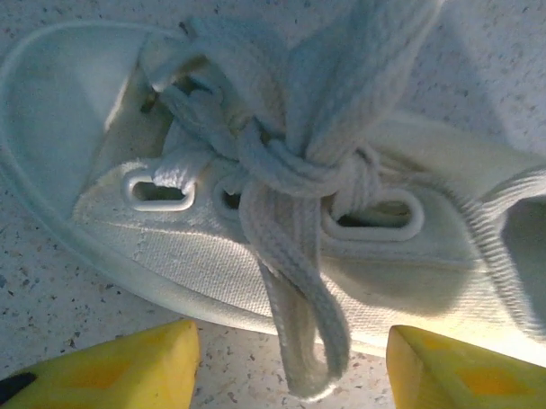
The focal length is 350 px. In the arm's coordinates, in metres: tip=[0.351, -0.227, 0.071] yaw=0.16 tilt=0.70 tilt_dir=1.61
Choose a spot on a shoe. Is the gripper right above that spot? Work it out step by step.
Shoe: pixel (243, 177)
Spot straight below the gripper: (292, 343)
Offset right in the image ≈ -0.014 m
Offset up in the image ≈ 0.043 m
Image right, in the arm's axes = (cos(yaw), sin(yaw)) = (cos(0.16), sin(0.16)) = (0.987, 0.159)
Image up, in the arm's axes = (-sin(yaw), cos(yaw)) = (-0.159, 0.987)
Move = offset right × image right + offset up × image up = -0.014 × (0.987, 0.159) + 0.043 × (-0.159, 0.987) = (-0.021, 0.040) m
Goal = tip + move = (0.351, -0.227) + (-0.021, 0.040) = (0.330, -0.187) m
Length of the move = √((-0.021)² + 0.040²) = 0.045 m
Lined up (within 0.02 m)? 0.045 ≥ 0.02, so no
